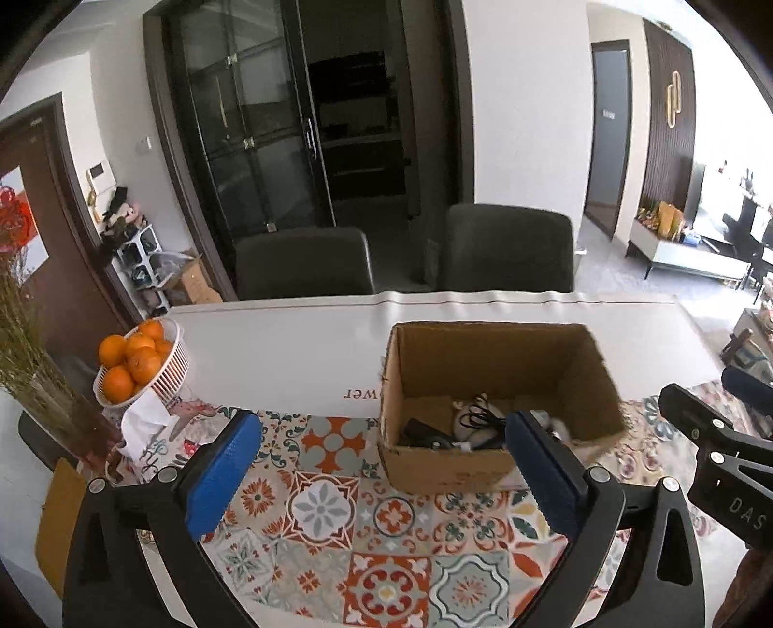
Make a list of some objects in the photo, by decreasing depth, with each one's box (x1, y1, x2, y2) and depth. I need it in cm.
brown cardboard box: [165, 259, 223, 306]; 154.9 cm
dark gray chair: [438, 204, 574, 292]; 72.4 cm
dark gray chair: [236, 228, 375, 300]; 68.2 cm
orange fruit: [138, 319, 164, 342]; 52.2 cm
orange fruit: [155, 340, 173, 360]; 50.0 cm
white plastic basket: [93, 317, 189, 410]; 46.0 cm
orange fruit: [125, 332, 155, 358]; 43.6 cm
orange fruit: [127, 347, 163, 386]; 40.5 cm
brown cardboard box: [378, 322, 625, 494]; 34.9 cm
black cable: [459, 401, 505, 430]; 34.1 cm

